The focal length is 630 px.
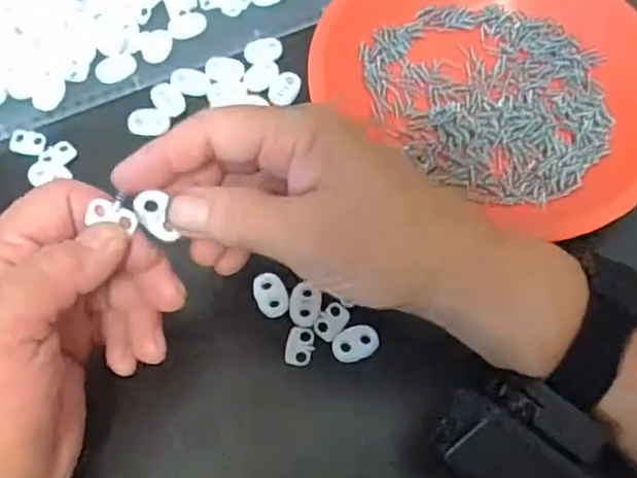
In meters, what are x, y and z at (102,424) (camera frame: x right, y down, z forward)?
(-0.105, 0.090, 0.306)

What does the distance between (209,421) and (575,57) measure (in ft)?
0.966

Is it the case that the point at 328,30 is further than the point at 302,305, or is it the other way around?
the point at 328,30

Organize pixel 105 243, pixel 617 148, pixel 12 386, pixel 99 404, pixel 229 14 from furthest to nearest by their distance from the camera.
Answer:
pixel 229 14 → pixel 617 148 → pixel 99 404 → pixel 105 243 → pixel 12 386

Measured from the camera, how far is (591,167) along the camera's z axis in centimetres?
33.7

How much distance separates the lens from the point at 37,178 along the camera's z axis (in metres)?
0.332

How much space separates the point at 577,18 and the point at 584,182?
0.111 metres

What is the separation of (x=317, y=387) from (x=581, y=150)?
0.195m

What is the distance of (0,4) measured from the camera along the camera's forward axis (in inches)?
13.99

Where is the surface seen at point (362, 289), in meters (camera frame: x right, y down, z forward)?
(0.016, 0.018, 0.226)

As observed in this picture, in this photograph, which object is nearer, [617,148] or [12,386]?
[12,386]

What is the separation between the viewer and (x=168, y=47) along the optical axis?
0.363m

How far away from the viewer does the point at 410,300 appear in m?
0.226

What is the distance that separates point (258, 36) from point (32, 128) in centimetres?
13.8

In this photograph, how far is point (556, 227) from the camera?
1.018 feet

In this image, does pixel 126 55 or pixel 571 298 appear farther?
pixel 126 55

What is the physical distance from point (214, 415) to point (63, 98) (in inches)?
7.57

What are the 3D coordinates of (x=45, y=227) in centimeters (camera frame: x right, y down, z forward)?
(-9.7, -0.4, 22.4)

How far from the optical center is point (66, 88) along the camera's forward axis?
13.74 inches

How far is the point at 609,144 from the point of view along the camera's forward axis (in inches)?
13.43

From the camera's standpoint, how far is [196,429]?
12.98 inches

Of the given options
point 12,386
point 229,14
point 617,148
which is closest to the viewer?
point 12,386

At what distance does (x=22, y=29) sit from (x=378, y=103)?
0.207m
